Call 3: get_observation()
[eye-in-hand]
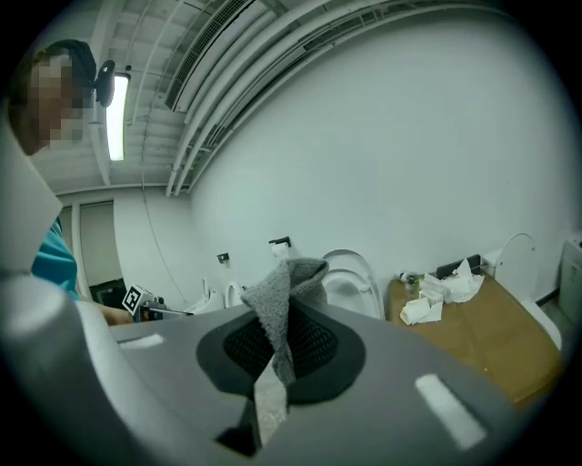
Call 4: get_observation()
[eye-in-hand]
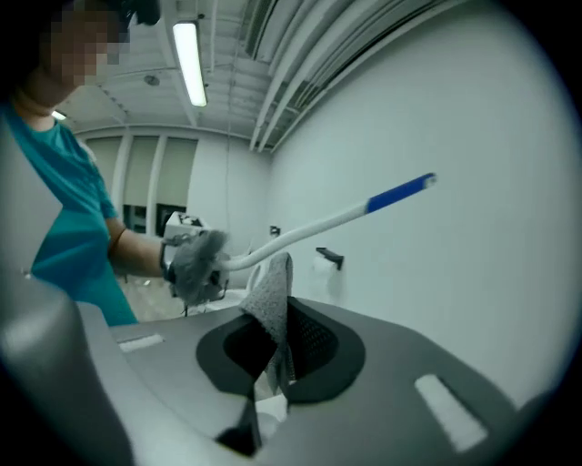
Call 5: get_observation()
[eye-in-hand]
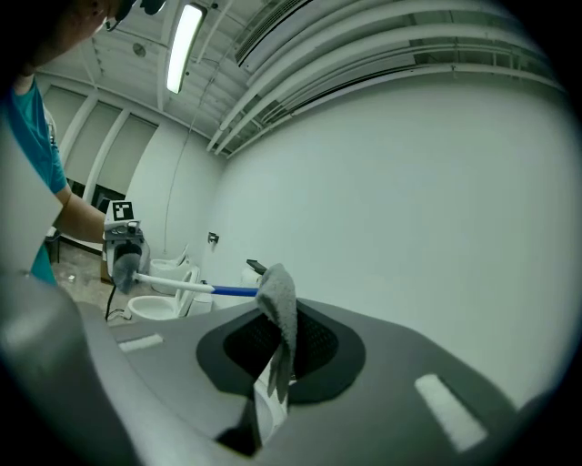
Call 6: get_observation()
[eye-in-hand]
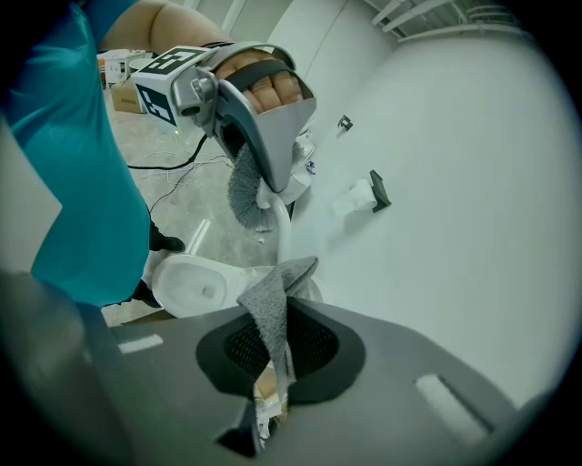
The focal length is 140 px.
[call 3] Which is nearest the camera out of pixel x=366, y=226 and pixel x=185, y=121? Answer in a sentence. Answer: For pixel x=366, y=226 versus pixel x=185, y=121, closer to the camera is pixel x=366, y=226.
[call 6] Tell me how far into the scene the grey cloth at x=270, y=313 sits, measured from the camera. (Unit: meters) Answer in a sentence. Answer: The distance from the camera to the grey cloth at x=270, y=313 comes out to 0.079 m.
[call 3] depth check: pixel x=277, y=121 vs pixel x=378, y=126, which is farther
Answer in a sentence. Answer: Depth comparison of pixel x=277, y=121 and pixel x=378, y=126: the farther is pixel x=277, y=121.
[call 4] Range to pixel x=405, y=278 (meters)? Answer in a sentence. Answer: The camera depth at pixel x=405, y=278 is 0.446 m.
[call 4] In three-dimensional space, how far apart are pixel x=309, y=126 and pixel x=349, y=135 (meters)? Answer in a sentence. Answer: Pixel x=309, y=126 and pixel x=349, y=135 sit about 0.743 m from each other.
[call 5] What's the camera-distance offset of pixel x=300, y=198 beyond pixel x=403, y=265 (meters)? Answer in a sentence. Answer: Behind pixel x=403, y=265, at a greater camera distance, sits pixel x=300, y=198, by 0.452 m.
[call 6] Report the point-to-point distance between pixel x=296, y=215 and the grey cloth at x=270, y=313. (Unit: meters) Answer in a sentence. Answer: The direct distance between pixel x=296, y=215 and the grey cloth at x=270, y=313 works out to 1.411 m.
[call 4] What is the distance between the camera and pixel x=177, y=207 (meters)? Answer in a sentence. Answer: The z-distance from the camera to pixel x=177, y=207 is 2.242 m.
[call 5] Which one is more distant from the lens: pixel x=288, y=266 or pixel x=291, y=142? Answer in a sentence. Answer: Seen from the camera, of pixel x=288, y=266 and pixel x=291, y=142 the further one is pixel x=291, y=142.
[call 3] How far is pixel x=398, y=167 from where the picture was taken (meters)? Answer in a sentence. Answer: As far as I can tell, pixel x=398, y=167 is 0.667 m from the camera.
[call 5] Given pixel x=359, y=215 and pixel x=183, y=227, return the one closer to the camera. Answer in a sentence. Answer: For pixel x=359, y=215 versus pixel x=183, y=227, closer to the camera is pixel x=359, y=215.
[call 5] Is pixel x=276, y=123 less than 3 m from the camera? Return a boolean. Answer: true
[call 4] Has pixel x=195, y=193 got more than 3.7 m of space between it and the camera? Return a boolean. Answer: false
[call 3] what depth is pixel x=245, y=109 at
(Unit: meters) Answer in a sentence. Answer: From where the picture was taken, pixel x=245, y=109 is about 1.224 m away.
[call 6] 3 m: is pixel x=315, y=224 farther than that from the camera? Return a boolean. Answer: false
